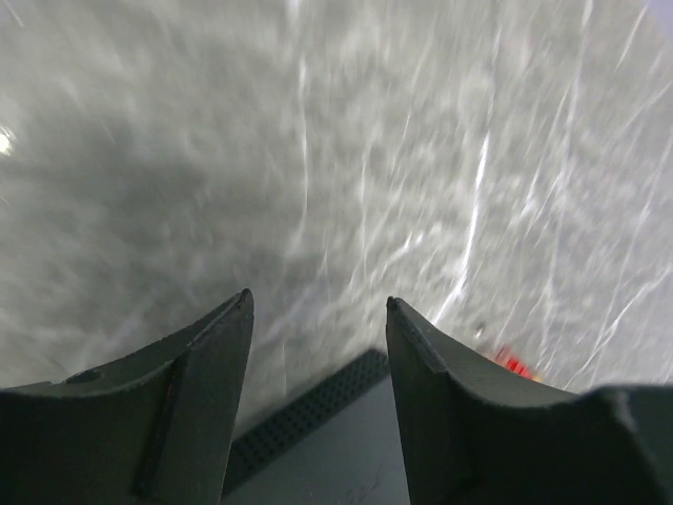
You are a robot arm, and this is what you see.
Estimate the distance between the camera and pixel <477, 395>. Use millimetres.

63 mm

Can you tell how far pixel <107, 339> is from the camera? Use millimetres.

148 mm

Pixel <218, 257> — depth? Use millimetres.

166 mm

How long would a straight line from pixel <410, 117> to pixel <218, 257> be? Use millimetres.

122 mm

